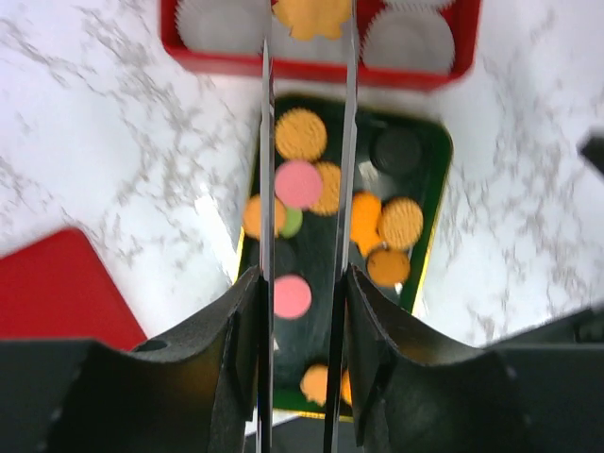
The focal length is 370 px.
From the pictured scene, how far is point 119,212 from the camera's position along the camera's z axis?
35.6cm

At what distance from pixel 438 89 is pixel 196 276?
29.1cm

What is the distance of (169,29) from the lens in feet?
0.943

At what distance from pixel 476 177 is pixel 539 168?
6.8 centimetres

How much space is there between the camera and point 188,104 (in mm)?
343

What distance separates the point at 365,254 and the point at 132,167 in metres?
0.239

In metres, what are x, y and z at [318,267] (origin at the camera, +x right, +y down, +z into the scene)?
(0.011, 0.040, 0.375)

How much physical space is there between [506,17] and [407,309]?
0.297m

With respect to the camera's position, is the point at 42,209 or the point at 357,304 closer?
the point at 357,304

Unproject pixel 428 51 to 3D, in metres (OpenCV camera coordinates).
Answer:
(0.110, -0.160, 0.333)

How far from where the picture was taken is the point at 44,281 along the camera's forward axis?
1.174ft

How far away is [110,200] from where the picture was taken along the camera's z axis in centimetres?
35.4

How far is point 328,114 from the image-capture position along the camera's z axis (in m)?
0.346

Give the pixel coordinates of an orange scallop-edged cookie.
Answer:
(310,17)

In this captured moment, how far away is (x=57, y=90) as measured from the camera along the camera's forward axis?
13.11 inches

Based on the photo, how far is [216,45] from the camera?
0.315m

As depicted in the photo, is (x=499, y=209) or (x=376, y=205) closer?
(x=376, y=205)

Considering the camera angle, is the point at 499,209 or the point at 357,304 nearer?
the point at 357,304
